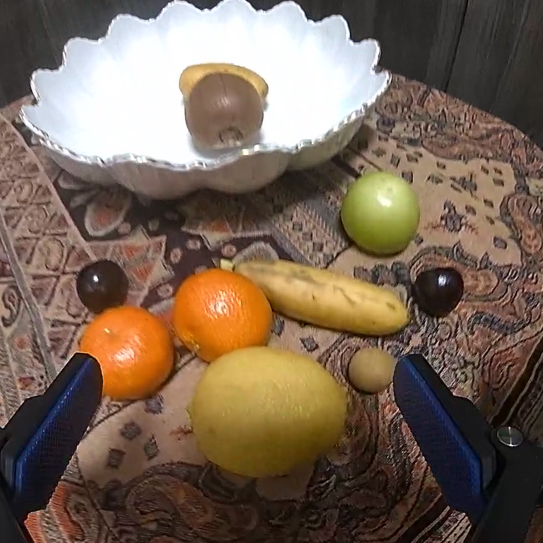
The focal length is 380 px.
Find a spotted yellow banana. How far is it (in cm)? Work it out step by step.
Location: (315, 296)
Edge pixels: (306, 322), (320, 269)
Apparent size = sqrt((320 - 306)^2 + (322 - 269)^2) = 55 px
Actual size ≈ 2.7 cm
Distance from the camera = focal length * actual size / apparent size = 380 * 2.7 / 55 = 18.7 cm
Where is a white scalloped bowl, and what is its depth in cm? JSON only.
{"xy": [105, 114], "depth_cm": 30.3}
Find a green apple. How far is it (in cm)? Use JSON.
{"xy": [381, 212], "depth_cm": 20.0}
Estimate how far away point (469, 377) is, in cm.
17.0
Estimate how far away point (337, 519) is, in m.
0.134
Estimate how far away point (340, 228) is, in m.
0.236
